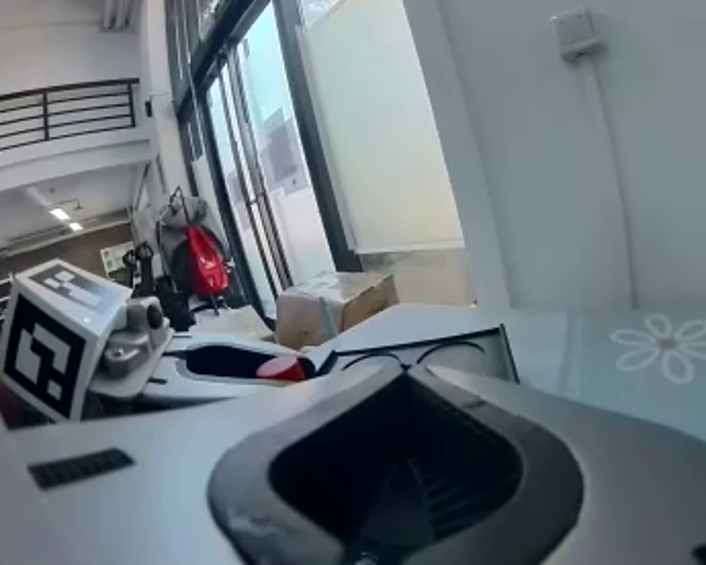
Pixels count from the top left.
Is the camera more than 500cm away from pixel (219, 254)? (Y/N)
N
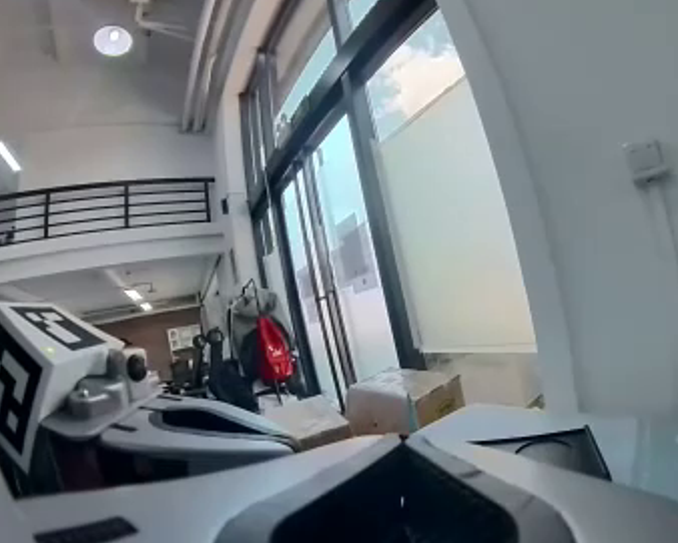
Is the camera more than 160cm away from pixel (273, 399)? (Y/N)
Y
